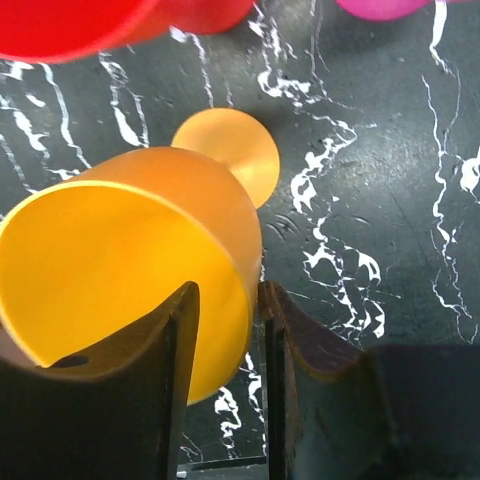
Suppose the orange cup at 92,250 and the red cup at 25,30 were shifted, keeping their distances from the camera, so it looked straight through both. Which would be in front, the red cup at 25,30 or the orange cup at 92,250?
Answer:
the red cup
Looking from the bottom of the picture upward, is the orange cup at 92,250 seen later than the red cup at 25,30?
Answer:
no
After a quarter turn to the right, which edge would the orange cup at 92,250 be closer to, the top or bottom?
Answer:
top
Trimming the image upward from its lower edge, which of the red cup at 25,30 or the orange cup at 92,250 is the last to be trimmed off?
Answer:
the red cup
